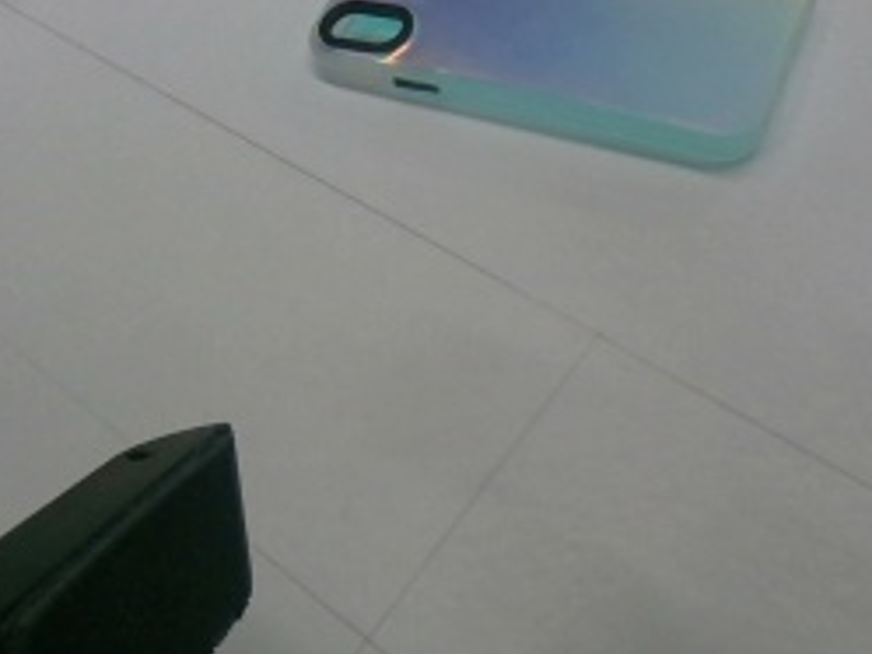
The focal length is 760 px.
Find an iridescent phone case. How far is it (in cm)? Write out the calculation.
Pixel: (646, 71)
Endpoints: (327, 78), (782, 78)
Size in pixels = 782 - 327 = 455 px
Real size ~ 14.0 cm
Distance from the camera = focal length * real size / size in pixels = 760 * 14.0 / 455 = 23.4 cm
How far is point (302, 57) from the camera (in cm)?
25.1
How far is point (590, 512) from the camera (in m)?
0.178
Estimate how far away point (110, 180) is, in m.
0.241
